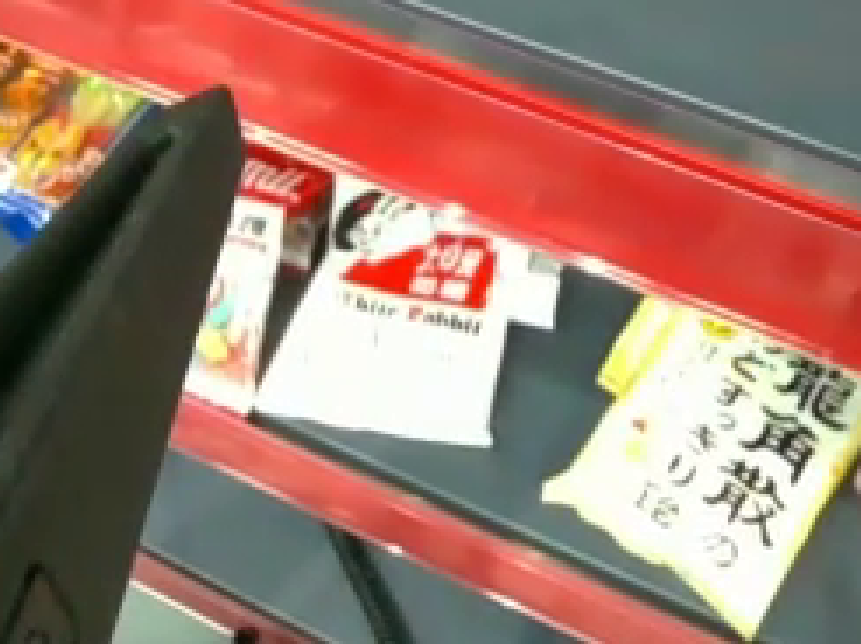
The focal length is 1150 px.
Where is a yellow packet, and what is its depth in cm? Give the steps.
Pixel: (705, 477)
Edges: (618, 399), (818, 515)
Size in pixels = sqrt((818 - 618)^2 + (515 - 399)^2) = 231 px
Actual size ≈ 12.2 cm
Depth = focal length * actual size / size in pixels = 1150 * 12.2 / 231 = 60.7 cm
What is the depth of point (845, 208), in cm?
24.8
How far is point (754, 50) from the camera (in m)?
0.267
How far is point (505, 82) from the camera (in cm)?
26.8
